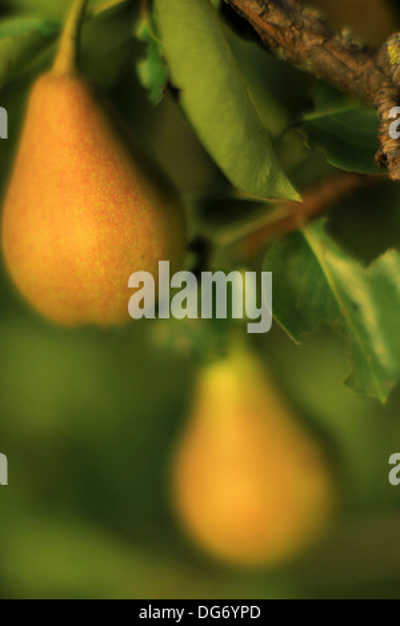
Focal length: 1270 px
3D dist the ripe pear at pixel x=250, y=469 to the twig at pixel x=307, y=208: 128 millimetres.
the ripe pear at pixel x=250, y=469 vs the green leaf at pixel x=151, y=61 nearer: The green leaf.
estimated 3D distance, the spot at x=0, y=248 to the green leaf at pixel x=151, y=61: 82 millimetres.
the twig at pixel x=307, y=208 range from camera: 480 millimetres.
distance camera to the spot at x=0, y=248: 431 millimetres.
